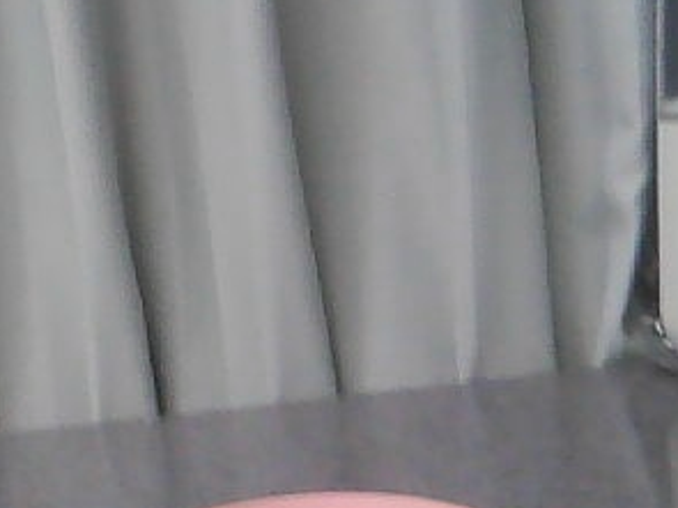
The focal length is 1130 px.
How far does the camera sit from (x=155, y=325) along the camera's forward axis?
811 millimetres

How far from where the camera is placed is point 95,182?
0.772 meters

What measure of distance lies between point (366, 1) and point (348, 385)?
0.886 ft

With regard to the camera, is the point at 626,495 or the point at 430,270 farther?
the point at 430,270

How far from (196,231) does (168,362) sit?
98 mm

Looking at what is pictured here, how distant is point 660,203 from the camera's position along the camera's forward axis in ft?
2.494

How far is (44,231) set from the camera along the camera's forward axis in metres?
0.792

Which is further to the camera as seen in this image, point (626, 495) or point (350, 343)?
point (350, 343)

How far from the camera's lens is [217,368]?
822 millimetres

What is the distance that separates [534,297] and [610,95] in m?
0.147

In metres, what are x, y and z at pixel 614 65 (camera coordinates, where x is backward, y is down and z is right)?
(-0.803, -0.126, 0.183)

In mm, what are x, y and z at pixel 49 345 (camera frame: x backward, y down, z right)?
(-805, 67, -209)

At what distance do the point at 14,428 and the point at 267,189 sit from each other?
0.254 m

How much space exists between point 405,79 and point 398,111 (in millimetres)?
22

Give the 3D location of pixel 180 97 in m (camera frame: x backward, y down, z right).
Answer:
(-0.799, -0.110, -0.111)

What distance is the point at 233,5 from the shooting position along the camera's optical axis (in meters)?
0.768

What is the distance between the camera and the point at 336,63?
31.71 inches

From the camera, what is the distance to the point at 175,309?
814mm

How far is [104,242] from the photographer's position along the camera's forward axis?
0.780m

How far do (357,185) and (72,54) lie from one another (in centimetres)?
21.8
